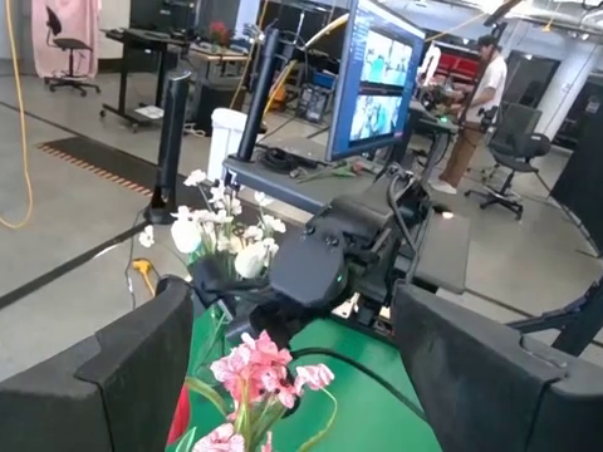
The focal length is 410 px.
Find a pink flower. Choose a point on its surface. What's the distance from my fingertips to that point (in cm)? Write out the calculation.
Where the fingertips would meet: at (296, 300), depth ≈ 11.0 cm
Pink flower: at (314, 376), depth ≈ 27.3 cm
Ahead = object depth - fingertip depth = 27.3 - 11.0 = 16.3 cm
Right of the fingertips ≈ 2.8 cm
Down from the fingertips ≈ 7.9 cm
Straight-line distance = √(ahead² + right² + down²) = √(16.3² + 2.8² + 7.9²) = 18.3 cm
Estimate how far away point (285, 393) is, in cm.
27.4
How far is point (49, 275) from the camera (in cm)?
208.0
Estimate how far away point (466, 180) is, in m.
4.79
